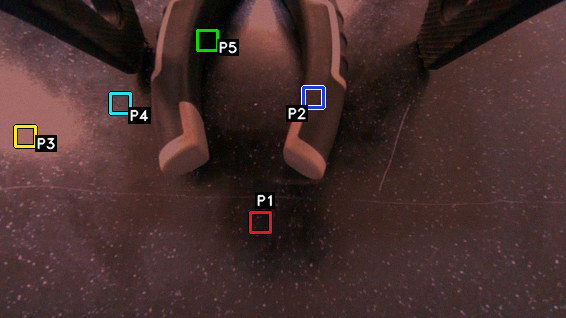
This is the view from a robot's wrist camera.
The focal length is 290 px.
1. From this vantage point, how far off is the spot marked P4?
Around 94 mm.
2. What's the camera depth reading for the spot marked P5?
Around 93 mm.
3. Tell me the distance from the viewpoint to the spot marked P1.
Around 82 mm.
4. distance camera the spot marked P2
Around 76 mm.
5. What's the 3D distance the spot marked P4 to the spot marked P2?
Around 65 mm.
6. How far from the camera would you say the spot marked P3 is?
Around 91 mm.
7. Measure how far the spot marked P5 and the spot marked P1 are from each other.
Around 61 mm.
